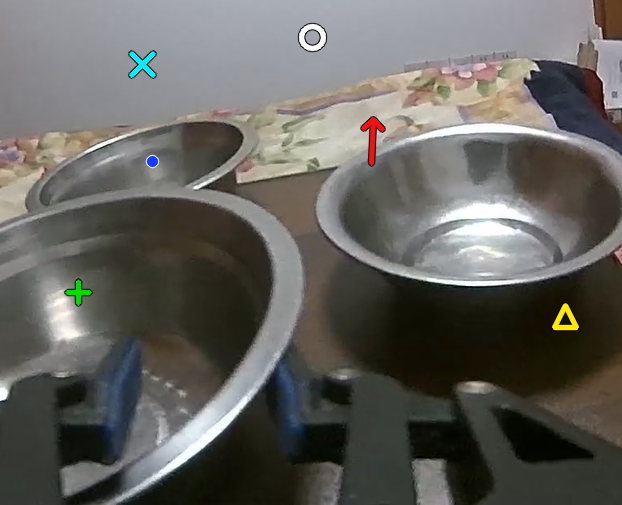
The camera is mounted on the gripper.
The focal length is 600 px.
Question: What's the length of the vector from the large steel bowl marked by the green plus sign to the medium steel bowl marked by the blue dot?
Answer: about 0.16m

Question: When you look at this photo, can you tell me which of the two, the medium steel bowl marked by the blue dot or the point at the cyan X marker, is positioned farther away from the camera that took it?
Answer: the point at the cyan X marker

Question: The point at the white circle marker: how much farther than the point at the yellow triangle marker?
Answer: about 1.81m

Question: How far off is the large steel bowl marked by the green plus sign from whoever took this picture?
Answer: about 0.22m

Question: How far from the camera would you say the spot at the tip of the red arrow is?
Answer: about 1.22m

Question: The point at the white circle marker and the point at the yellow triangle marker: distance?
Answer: about 1.97m

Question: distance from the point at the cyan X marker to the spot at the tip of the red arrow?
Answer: about 1.19m

